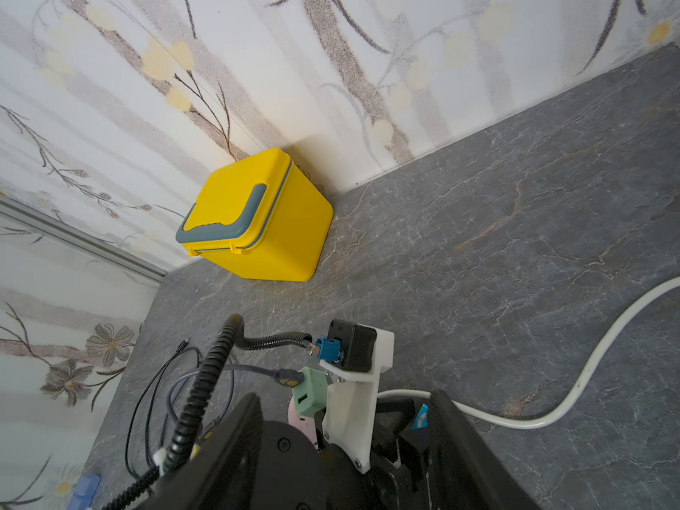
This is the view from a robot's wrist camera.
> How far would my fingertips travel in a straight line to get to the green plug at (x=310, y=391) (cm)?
22
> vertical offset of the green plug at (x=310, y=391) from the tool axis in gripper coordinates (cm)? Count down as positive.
17
